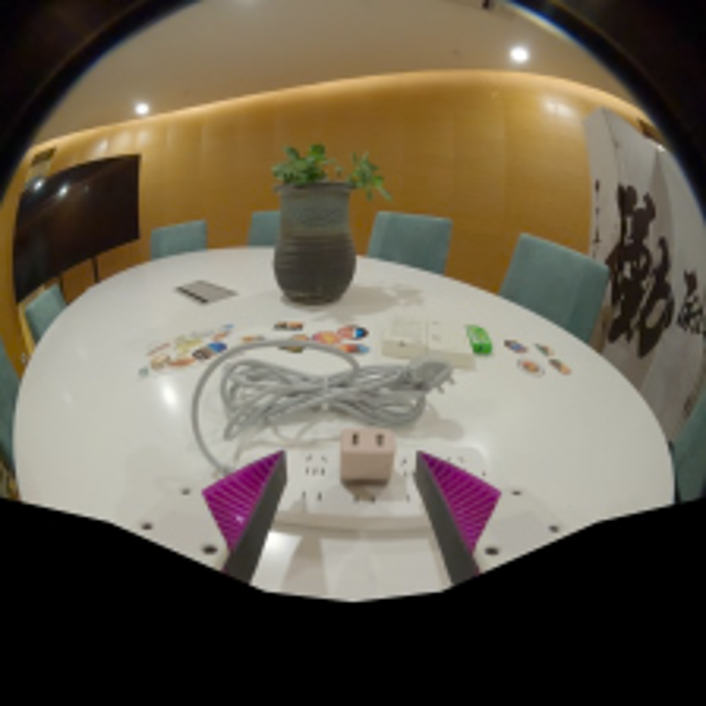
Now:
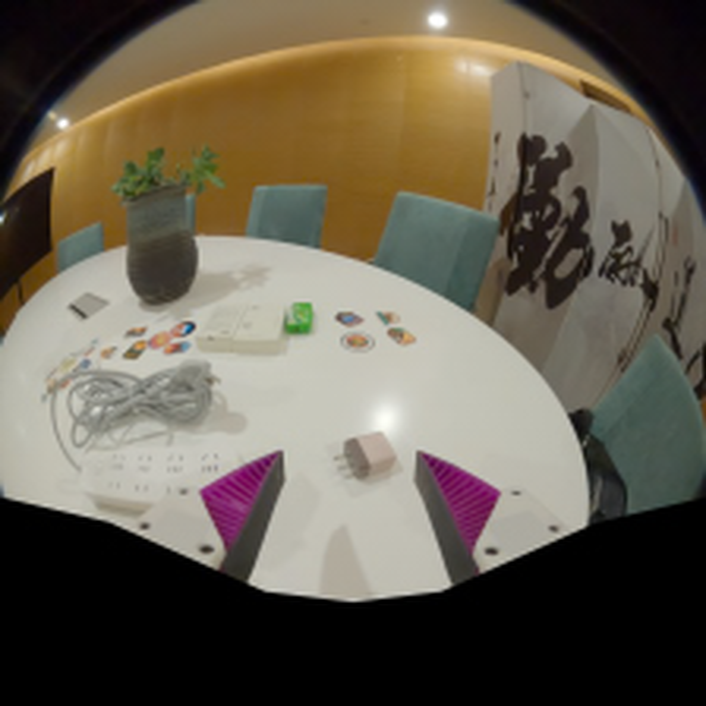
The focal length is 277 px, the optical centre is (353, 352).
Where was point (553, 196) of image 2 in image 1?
[645, 247]
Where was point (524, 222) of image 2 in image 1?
[626, 271]
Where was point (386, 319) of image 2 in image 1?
[544, 351]
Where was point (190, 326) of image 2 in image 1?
[361, 330]
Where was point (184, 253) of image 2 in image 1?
[347, 257]
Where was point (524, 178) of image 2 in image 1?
[624, 228]
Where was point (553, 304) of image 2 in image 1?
[644, 352]
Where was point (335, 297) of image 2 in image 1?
[496, 326]
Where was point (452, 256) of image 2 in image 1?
[571, 301]
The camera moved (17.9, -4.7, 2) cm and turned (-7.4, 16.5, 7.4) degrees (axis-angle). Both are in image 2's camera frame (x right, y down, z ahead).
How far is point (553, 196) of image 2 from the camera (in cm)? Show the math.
Same point in image 1: (645, 247)
Lens distortion: too large to triangulate
Depth by eye ≈ 74.5 cm
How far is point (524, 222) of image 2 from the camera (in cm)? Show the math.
Same point in image 1: (626, 271)
Lens distortion: too large to triangulate
Depth by eye ≈ 84.9 cm
